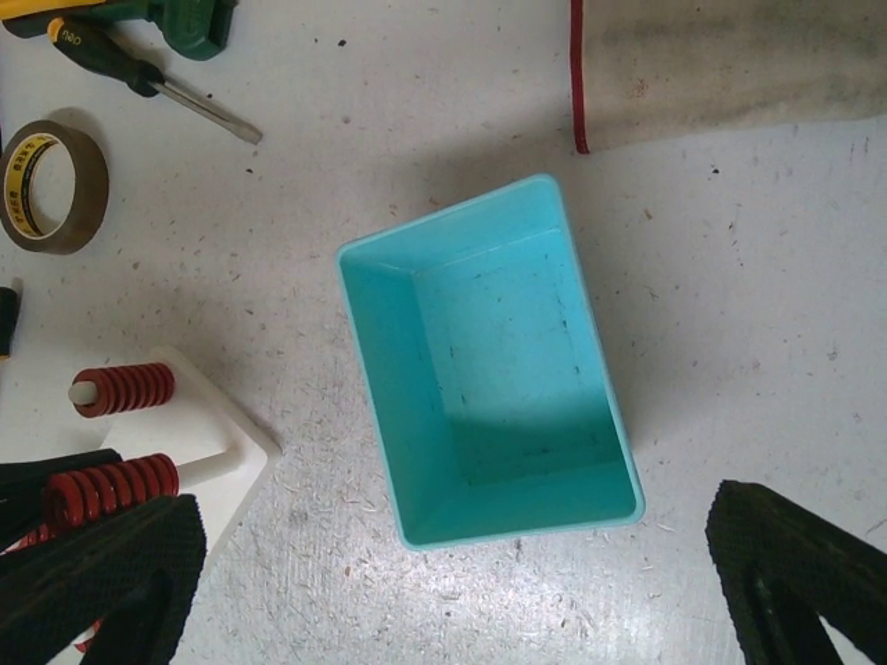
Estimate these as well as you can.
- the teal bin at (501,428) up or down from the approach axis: down
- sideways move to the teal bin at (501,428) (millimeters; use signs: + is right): 30
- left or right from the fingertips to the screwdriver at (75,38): left
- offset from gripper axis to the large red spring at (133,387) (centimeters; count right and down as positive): [-20, 11]
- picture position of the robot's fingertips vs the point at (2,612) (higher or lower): higher
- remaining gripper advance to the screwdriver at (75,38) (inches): 14
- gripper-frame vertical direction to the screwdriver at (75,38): up
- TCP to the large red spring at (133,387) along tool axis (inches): 8
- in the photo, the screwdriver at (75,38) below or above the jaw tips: above
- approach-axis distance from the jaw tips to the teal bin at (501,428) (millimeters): 170
